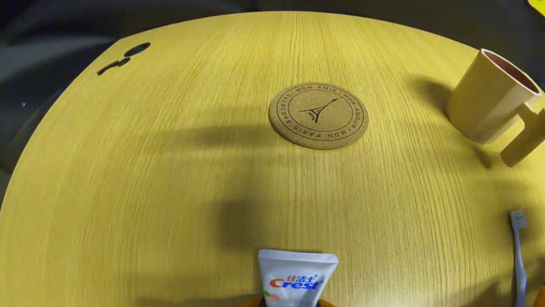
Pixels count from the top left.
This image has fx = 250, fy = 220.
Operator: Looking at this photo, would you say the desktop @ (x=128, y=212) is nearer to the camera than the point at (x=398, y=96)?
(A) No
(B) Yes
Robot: (B)
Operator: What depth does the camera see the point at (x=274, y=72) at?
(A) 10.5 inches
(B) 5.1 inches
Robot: (A)
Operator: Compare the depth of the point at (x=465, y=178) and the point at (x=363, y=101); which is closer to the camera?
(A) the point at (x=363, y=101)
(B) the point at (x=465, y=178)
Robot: (B)
